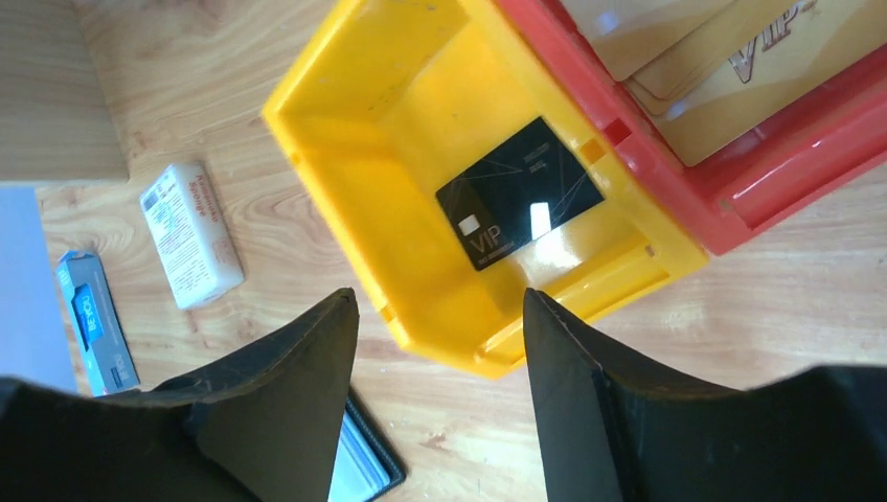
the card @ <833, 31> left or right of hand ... right
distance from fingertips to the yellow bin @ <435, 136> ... 13.9 cm
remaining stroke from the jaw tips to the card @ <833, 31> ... 8.0 cm
